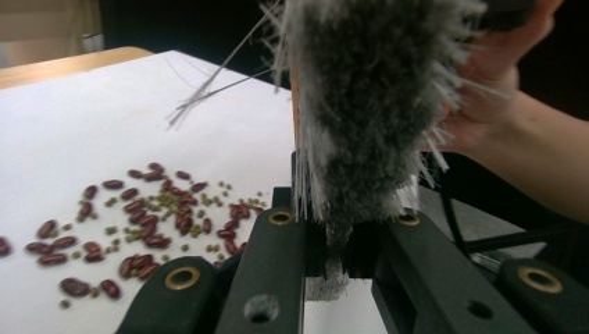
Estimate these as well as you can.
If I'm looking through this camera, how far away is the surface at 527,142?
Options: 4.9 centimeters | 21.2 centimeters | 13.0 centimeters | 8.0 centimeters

21.2 centimeters

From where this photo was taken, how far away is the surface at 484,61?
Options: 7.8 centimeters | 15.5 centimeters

15.5 centimeters

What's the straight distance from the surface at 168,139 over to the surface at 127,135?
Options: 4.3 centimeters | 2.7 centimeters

4.3 centimeters

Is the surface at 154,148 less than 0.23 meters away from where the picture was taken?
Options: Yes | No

No

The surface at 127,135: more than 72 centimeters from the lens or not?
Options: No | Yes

No

